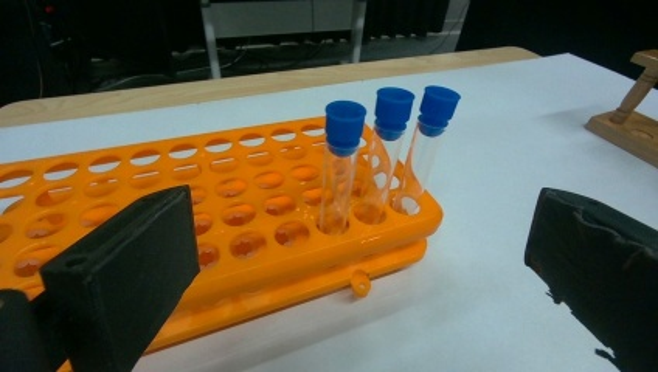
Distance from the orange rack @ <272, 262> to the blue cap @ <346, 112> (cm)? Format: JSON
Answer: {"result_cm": 7.8}
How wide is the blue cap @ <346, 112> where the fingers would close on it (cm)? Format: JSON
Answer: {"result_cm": 1.4}
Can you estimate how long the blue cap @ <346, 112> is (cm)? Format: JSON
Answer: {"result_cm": 2.2}
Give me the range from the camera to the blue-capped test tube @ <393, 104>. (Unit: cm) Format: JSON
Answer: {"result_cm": 13.9}
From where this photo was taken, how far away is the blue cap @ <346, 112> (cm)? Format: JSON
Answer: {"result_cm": 13.6}
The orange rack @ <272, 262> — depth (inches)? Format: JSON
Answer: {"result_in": 6.3}
